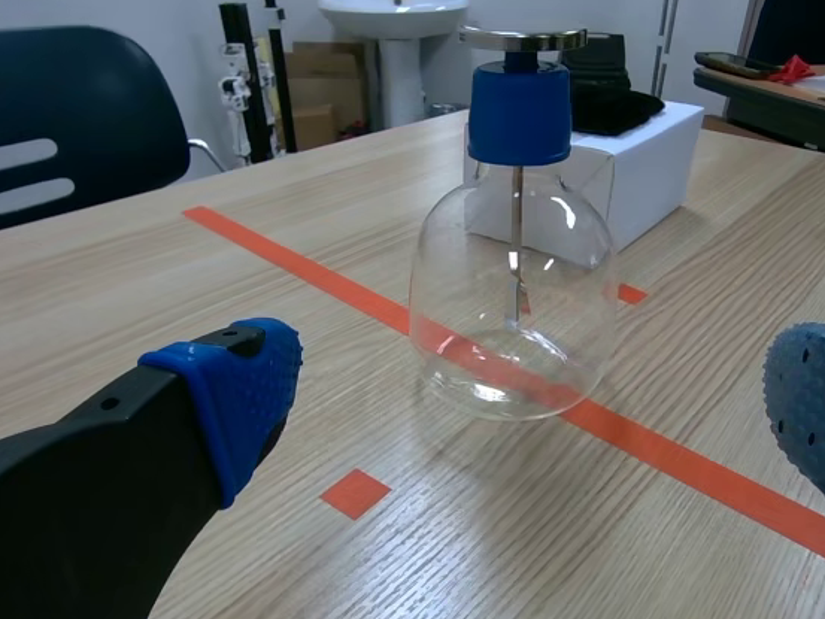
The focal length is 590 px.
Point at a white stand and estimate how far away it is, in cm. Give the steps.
Pixel: (403, 99)
Endpoints: (382, 83), (421, 81)
Apparent size = √((421 - 382)² + (83 - 81)²) = 39 px
Real size ≈ 15.1 cm
Distance from the camera = focal length · real size / apparent size = 590 · 15.1 / 39 = 228.4 cm
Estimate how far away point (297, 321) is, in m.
0.330
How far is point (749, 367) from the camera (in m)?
0.301
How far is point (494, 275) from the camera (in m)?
0.209
